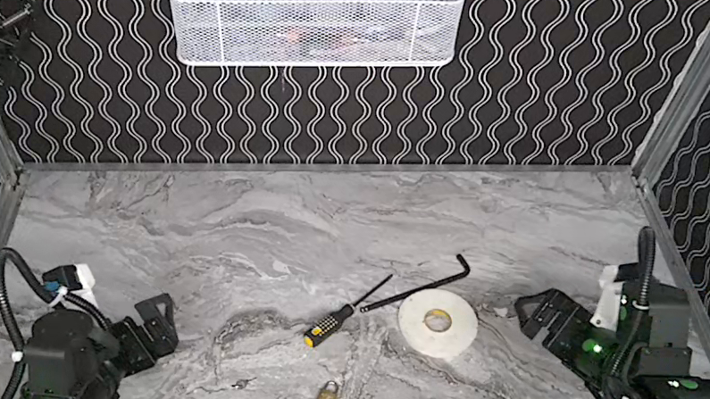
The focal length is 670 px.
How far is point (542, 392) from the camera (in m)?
0.951
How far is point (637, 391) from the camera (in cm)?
64.1
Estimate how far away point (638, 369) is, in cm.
65.9
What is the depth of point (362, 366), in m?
0.976
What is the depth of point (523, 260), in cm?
110.2
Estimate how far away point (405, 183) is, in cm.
120.8
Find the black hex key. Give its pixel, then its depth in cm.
(460, 259), 109.6 cm
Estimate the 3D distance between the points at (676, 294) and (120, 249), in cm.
80.6
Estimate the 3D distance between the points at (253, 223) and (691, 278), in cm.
75.2
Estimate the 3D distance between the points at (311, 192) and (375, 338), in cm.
31.0
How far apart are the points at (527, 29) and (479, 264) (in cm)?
38.0
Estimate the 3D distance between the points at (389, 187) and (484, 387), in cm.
40.4
